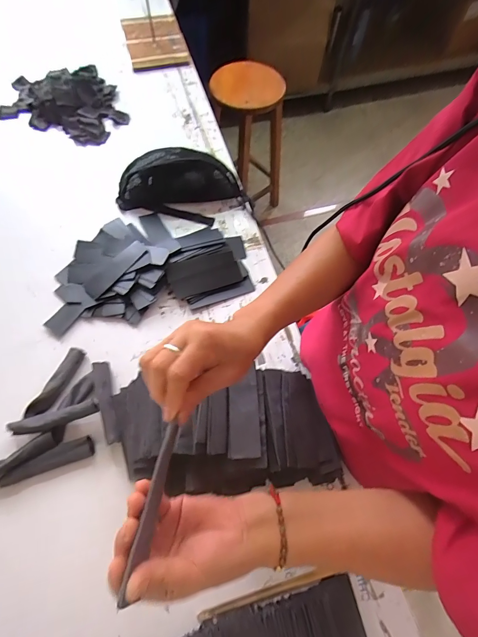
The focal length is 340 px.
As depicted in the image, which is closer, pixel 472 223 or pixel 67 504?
pixel 472 223

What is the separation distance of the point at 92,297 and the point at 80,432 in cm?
26.9

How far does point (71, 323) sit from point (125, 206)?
0.313 metres

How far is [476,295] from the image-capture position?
0.233 meters

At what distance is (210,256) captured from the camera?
0.766m

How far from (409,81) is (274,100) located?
1.516 meters

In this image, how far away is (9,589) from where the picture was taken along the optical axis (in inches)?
21.31

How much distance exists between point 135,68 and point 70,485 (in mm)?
1164

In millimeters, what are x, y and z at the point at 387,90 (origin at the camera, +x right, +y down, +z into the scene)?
(963, -1474, 2230)

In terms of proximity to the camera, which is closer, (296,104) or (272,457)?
(272,457)

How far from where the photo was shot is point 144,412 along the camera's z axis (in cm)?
59.1

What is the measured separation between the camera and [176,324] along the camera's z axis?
2.376 feet

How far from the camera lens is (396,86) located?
2213mm

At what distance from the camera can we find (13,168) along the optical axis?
104.0 centimetres

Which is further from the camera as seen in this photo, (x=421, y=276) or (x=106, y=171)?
(x=106, y=171)

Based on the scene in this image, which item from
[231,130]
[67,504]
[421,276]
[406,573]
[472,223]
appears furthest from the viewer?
[231,130]

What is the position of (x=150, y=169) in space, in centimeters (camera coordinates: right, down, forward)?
(-20.7, -35.1, 81.0)

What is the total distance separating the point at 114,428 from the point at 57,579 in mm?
236

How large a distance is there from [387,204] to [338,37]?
2216mm

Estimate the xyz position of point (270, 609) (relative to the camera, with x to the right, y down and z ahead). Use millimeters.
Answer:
(44, 412, 488)

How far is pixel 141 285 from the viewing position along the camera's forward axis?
72.2 cm

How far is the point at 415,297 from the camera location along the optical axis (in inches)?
11.07

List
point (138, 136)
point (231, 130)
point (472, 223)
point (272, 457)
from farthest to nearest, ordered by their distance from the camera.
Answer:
1. point (231, 130)
2. point (138, 136)
3. point (272, 457)
4. point (472, 223)
